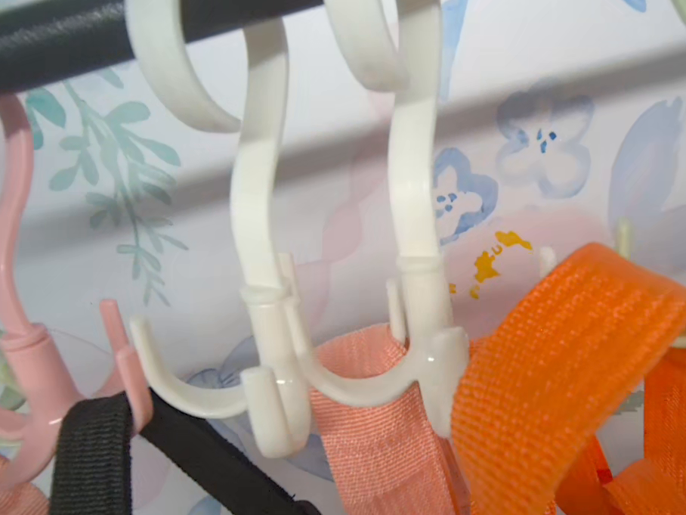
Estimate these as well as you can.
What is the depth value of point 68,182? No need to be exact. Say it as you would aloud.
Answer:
thirty-seven centimetres
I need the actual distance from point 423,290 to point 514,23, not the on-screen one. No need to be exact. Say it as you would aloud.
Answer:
twenty-two centimetres
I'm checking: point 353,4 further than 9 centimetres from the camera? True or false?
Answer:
true
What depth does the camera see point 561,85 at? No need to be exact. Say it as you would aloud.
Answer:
thirty-one centimetres
